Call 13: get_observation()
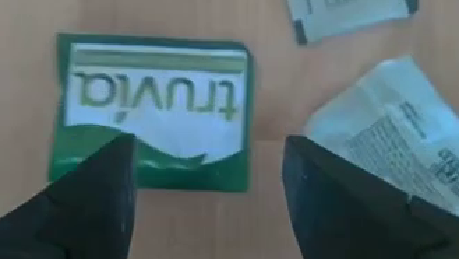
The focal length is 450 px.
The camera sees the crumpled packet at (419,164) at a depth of 0.126 meters.
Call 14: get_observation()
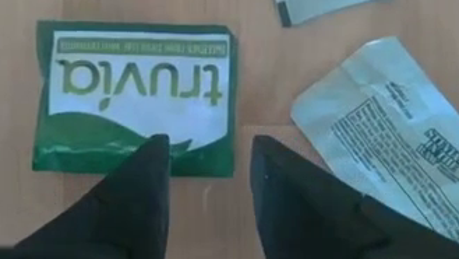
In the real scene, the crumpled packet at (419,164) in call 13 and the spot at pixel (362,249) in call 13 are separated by 0.058 meters, point to point.
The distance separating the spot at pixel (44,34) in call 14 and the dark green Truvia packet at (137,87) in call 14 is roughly 0.028 meters.
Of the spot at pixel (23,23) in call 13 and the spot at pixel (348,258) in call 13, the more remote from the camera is the spot at pixel (23,23) in call 13.
